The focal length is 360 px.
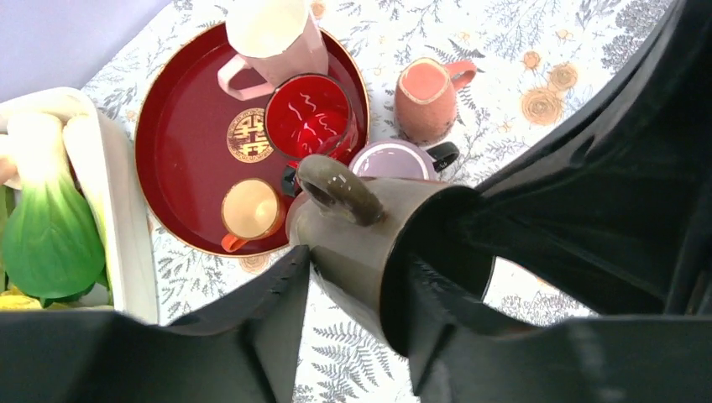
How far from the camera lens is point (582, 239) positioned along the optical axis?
0.357ft

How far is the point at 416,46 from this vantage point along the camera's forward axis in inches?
16.94

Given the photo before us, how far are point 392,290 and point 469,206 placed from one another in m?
0.04

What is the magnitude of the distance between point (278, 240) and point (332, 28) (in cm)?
27.5

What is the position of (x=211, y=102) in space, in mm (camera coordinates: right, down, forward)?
(-191, -135, 468)

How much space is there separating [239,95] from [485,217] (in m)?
0.33

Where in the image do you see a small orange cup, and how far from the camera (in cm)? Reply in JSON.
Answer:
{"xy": [250, 208], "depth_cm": 37.4}

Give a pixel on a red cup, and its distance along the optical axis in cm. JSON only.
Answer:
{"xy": [308, 113], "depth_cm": 40.8}

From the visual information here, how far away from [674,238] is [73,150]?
0.56 metres

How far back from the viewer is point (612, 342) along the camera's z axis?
3.2 centimetres

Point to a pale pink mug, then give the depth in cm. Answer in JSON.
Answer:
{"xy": [269, 34], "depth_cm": 33.6}

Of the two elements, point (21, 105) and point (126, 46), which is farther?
point (126, 46)

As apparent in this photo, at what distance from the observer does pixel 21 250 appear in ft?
1.24

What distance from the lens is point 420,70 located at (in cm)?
33.2

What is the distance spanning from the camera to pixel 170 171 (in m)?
0.46

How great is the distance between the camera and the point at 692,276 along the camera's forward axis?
82 millimetres

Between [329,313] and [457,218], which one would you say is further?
[329,313]

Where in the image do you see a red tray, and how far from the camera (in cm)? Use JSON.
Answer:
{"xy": [180, 143], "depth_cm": 46.8}

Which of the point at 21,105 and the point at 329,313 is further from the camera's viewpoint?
the point at 21,105

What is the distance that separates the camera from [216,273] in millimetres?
435

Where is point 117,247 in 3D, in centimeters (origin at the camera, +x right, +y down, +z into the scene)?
(-25.2, 4.4, 37.4)
